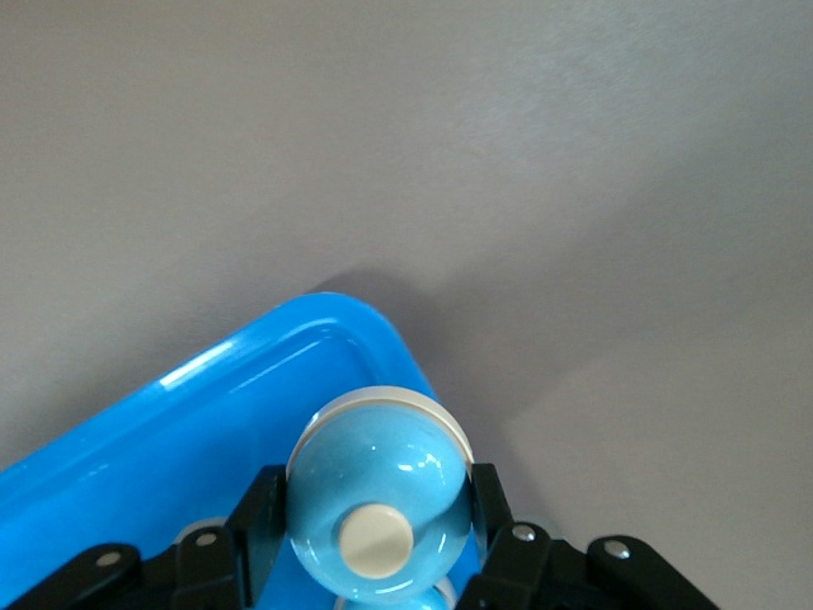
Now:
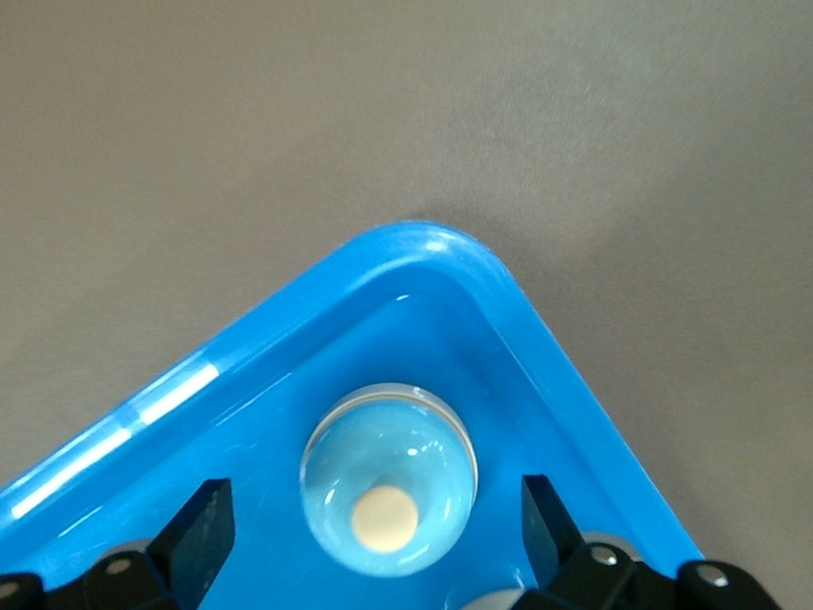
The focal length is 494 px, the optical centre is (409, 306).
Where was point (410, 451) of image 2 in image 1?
moved
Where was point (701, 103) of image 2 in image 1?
[571, 204]
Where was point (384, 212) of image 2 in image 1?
[317, 269]
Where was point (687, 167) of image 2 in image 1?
[555, 252]
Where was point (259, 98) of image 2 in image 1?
[225, 172]
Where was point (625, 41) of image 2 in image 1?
[515, 150]
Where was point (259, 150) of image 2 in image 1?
[224, 213]
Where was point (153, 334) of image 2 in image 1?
[138, 345]
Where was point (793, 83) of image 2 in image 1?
[643, 194]
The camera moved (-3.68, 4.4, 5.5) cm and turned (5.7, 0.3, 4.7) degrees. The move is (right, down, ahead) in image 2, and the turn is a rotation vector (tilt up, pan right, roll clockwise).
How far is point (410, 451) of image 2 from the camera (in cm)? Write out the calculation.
Same point in image 1: it moved, so can't triangulate
Depth by eye ≈ 15.5 cm
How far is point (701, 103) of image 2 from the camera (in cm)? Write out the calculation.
Same point in image 1: (571, 204)
Lens distortion: small
Corrected for the turn = (571, 204) rotated by (-5.7, -0.3, -4.7) degrees = (559, 242)
Shift in x = 559 - 701 = -142 px
Pixels from centre = 559 - 409 = 150 px
Depth = (focal length * move right - pixels from centre * move ahead) / shift = (494 * (-3.68) - 150 * 5.5) / (-142) = (-1817.92 - 825) / (-142) = -2642.92 / (-142) = 18.6 cm
